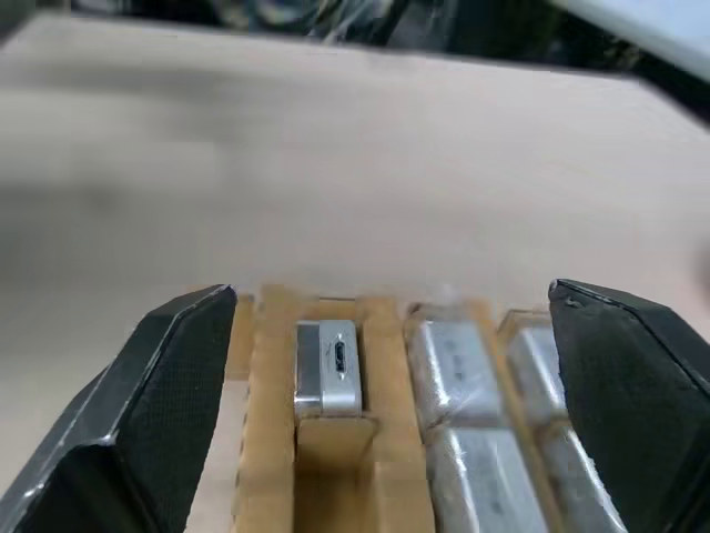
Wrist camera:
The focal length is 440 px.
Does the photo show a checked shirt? no
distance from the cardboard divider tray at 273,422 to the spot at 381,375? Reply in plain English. Straight line: 1.6 inches.
